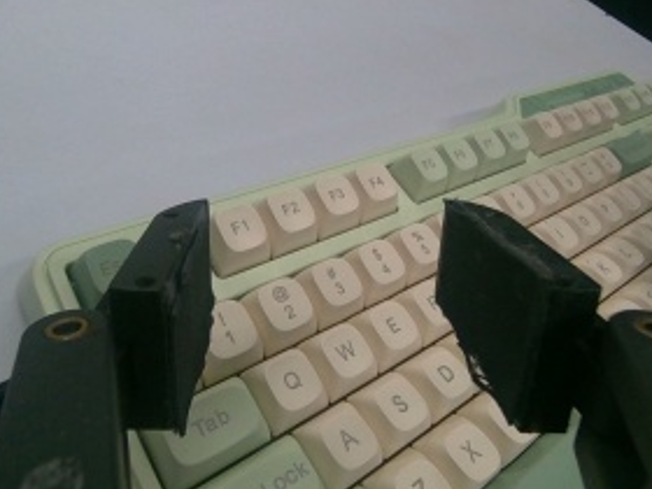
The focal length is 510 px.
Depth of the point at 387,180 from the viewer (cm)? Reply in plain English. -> The point at 387,180 appears at a camera distance of 17.5 centimeters.
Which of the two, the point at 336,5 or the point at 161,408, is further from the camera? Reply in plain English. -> Seen from the camera, of the point at 336,5 and the point at 161,408 the further one is the point at 336,5.
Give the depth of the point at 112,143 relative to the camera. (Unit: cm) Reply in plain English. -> The distance between the camera and the point at 112,143 comes out to 19.6 centimeters.
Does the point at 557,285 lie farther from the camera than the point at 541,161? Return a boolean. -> False
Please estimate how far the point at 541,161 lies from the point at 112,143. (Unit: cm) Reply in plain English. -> Measured in 3D, the distance from the point at 541,161 to the point at 112,143 is 18.4 centimeters.
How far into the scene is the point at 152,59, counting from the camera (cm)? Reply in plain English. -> The picture puts the point at 152,59 at a depth of 24.0 centimeters.
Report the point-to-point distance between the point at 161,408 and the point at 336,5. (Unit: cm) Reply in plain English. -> The distance from the point at 161,408 to the point at 336,5 is 32.6 centimeters.
